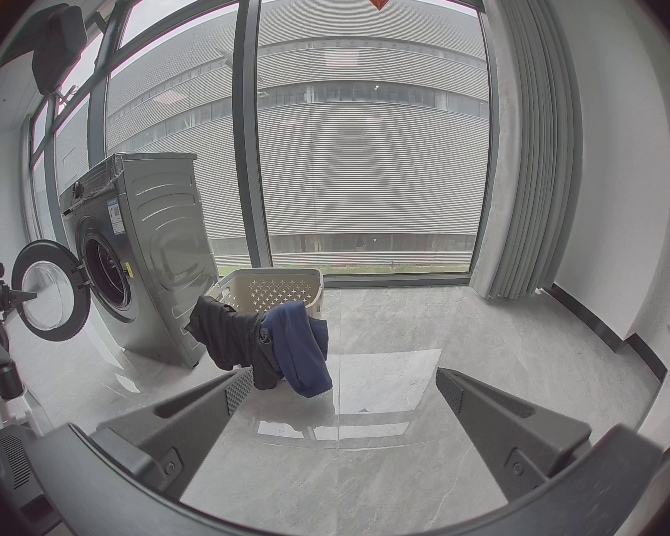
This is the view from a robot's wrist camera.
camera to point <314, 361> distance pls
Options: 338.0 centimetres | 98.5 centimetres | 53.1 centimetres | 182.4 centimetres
53.1 centimetres
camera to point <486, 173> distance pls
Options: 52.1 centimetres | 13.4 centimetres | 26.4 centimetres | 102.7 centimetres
102.7 centimetres
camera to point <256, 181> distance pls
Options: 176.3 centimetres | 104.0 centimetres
104.0 centimetres
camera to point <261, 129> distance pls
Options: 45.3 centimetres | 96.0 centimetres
96.0 centimetres
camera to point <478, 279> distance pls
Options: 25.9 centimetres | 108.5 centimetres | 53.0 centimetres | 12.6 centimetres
108.5 centimetres
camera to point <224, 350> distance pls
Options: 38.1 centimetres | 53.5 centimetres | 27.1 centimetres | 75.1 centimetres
53.5 centimetres
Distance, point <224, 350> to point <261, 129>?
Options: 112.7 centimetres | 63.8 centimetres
112.7 centimetres
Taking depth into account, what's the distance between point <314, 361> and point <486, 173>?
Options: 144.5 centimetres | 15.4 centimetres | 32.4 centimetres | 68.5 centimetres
144.5 centimetres
